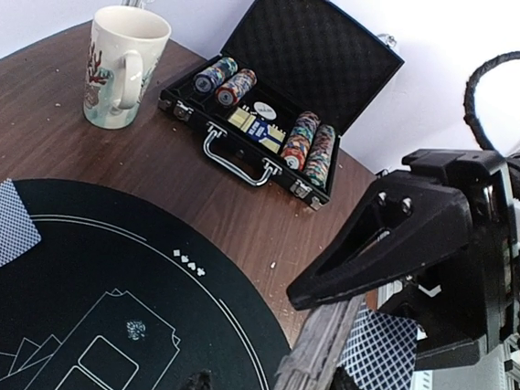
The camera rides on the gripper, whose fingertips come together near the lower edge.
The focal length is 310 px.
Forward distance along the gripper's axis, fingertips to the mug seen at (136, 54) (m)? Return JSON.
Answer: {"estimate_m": 0.244}
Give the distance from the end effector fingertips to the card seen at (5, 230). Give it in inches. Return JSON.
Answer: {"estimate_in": 11.2}
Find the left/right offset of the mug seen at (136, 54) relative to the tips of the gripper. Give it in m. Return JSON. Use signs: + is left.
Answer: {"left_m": 0.137}
